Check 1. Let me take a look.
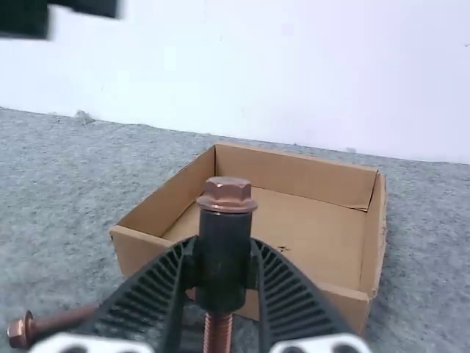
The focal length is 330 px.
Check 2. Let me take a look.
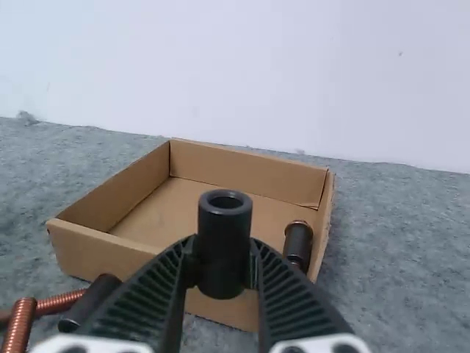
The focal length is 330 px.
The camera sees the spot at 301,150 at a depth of 16.6 in.
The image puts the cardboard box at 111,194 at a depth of 9.5 in.
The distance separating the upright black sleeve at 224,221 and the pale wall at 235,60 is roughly 13.0 in.
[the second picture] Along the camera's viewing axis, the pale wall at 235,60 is 15.5 in out.
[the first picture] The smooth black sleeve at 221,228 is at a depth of 4.3 in.
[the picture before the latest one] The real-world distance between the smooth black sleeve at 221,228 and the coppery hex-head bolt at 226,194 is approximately 0.4 in.
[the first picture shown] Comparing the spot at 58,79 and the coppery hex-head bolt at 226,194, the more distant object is the spot at 58,79.
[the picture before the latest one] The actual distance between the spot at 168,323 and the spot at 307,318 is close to 1.4 in.
